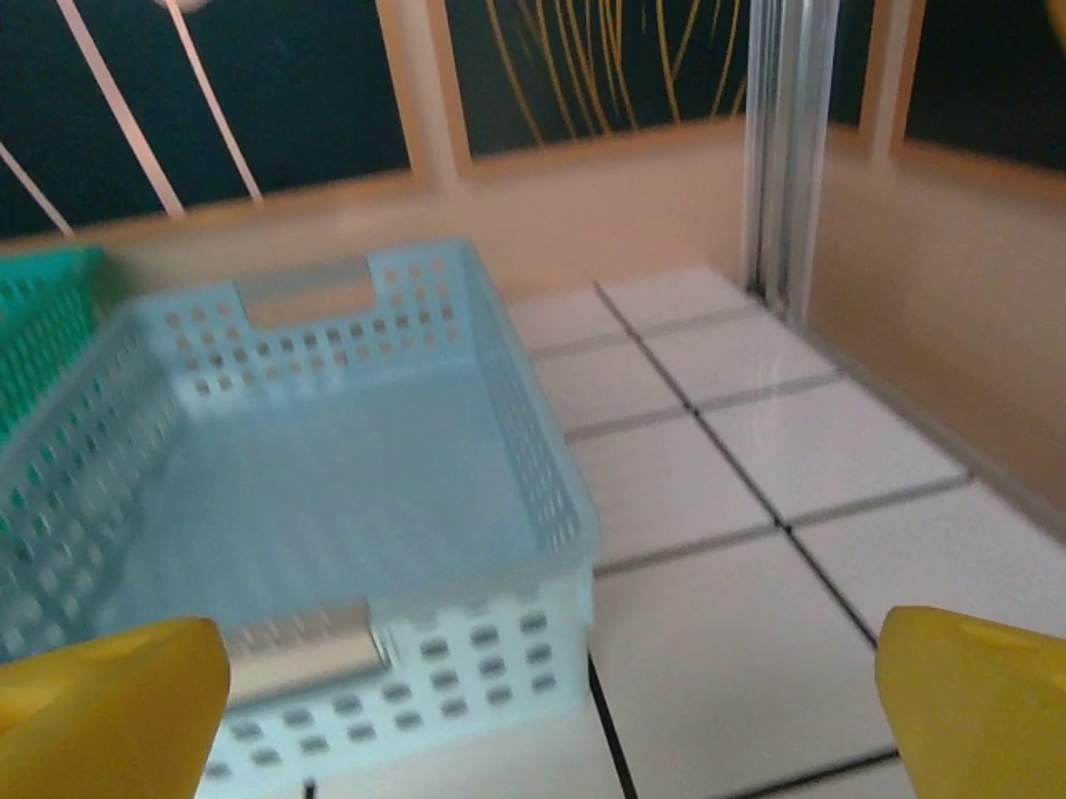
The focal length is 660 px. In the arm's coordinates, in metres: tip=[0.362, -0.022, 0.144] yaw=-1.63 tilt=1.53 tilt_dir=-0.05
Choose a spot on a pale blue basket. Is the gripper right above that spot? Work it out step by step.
Pale blue basket: pixel (550, 466)
Where the gripper would land: below the image
Offset right in the image ≈ -0.004 m
Offset up in the image ≈ 0.118 m
Image right, in the arm's axes = (cos(yaw), sin(yaw)) = (cos(-1.63), sin(-1.63)) = (-0.059, -0.998)
Image up, in the arm's axes = (-sin(yaw), cos(yaw)) = (0.998, -0.059)
Move = offset right × image right + offset up × image up = -0.004 × (-0.059, -0.998) + 0.118 × (0.998, -0.059) = (0.118, -0.003) m
Target = tip + move = (0.362, -0.022) + (0.118, -0.003) = (0.480, -0.025) m
Length of the move = √(0.118² + (-0.003)²) = 0.118 m
Lined up (within 0.02 m)? 0.118 ≥ 0.02, so no
